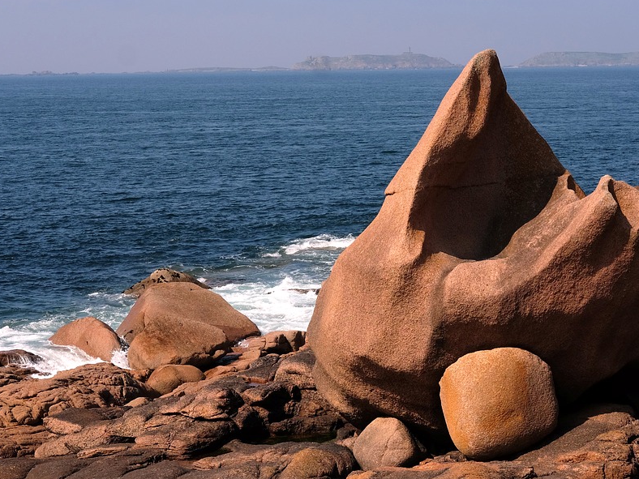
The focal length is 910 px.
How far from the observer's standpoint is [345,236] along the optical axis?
4603 cm

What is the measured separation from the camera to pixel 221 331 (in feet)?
87.3

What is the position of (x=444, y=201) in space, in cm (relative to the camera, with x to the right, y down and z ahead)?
(201, -61, 1463)

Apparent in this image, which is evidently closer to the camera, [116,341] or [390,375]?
[390,375]

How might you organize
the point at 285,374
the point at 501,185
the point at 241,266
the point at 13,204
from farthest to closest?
1. the point at 13,204
2. the point at 241,266
3. the point at 285,374
4. the point at 501,185

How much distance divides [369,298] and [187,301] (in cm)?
1511

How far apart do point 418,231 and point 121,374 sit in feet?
38.2

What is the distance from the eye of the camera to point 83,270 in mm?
40321

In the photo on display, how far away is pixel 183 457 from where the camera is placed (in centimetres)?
1620

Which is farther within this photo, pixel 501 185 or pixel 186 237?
pixel 186 237

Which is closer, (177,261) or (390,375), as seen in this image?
(390,375)

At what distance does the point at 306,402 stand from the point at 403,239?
18.1 ft

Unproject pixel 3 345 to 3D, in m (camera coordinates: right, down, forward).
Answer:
(-10.51, 3.54, 30.17)

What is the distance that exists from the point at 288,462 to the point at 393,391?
6.62 ft

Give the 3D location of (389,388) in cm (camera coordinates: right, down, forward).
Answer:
(111, 236, 1434)

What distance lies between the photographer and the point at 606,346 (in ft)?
45.6

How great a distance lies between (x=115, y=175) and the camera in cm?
6785

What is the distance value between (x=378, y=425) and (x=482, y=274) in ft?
10.3

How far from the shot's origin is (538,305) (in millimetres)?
13079

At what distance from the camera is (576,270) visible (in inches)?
511

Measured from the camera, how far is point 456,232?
14.8m

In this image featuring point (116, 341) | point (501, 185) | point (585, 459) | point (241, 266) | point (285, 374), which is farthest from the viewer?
point (241, 266)

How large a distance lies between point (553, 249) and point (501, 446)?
2.97 meters
